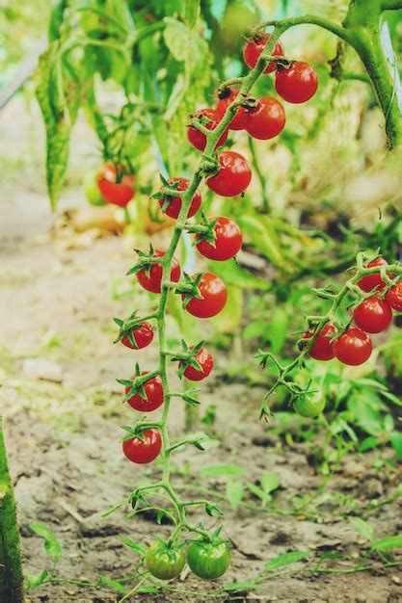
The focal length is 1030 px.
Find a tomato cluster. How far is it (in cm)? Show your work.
Location: (363, 322)
Opposite edges: (328, 359), (399, 280)
Apparent span = sqrt((399 - 328)^2 + (359 - 280)^2) = 106 px
Real span: about 6.6 cm
Distance from the camera = focal length * real span / apparent span = 1030 * 6.6 / 106 = 64.1 cm
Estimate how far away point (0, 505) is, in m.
0.66
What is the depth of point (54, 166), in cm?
93.7
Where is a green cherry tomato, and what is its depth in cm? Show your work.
Location: (208, 559)
Opposite edges: (187, 556), (229, 562)
Apparent span = sqrt((229 - 187)^2 + (562 - 556)^2) = 42 px
Real span: about 2.6 cm
Distance from the camera = focal length * real span / apparent span = 1030 * 2.6 / 42 = 63.8 cm
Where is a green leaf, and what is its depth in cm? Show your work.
Location: (222, 471)
Opposite edges: (200, 472), (245, 470)
Apparent span = sqrt((245 - 200)^2 + (472 - 470)^2) = 45 px
Real span: about 3.6 cm
Distance from the camera = focal length * real span / apparent span = 1030 * 3.6 / 45 = 82.4 cm
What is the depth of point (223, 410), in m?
1.12
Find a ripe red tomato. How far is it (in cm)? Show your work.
Location: (208, 297)
Opposite edges: (198, 317), (218, 276)
Apparent span = sqrt((218 - 198)^2 + (317 - 276)^2) = 46 px
Real span: about 2.7 cm
Distance from the camera = focal length * real span / apparent span = 1030 * 2.7 / 46 = 60.5 cm
